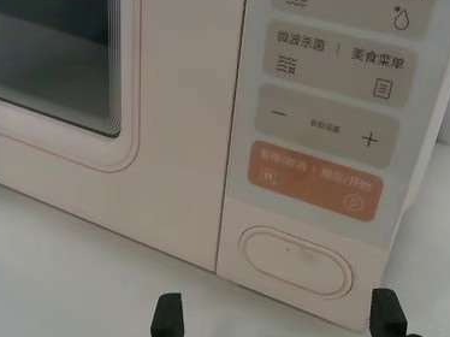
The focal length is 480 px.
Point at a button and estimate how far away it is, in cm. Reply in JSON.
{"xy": [283, 256], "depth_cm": 22.9}
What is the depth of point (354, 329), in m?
0.236
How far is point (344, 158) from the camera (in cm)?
19.5
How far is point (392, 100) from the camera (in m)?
0.177
